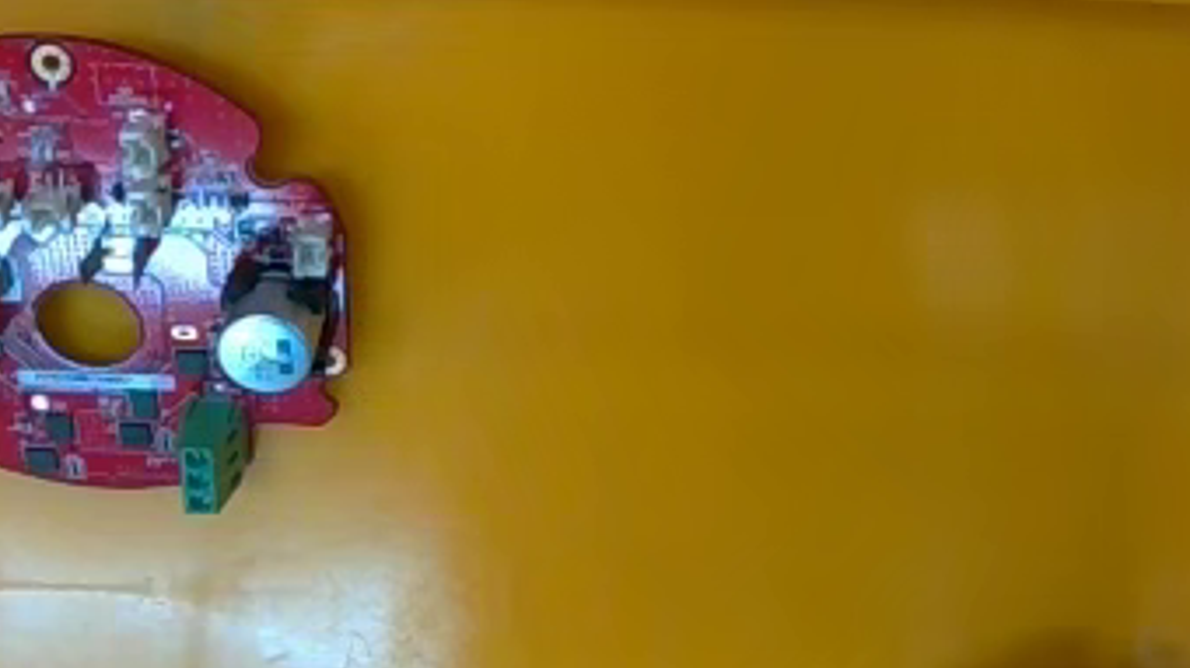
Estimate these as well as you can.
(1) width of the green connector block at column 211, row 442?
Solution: around 1.2 centimetres
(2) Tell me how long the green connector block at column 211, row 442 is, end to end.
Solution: around 2.0 centimetres
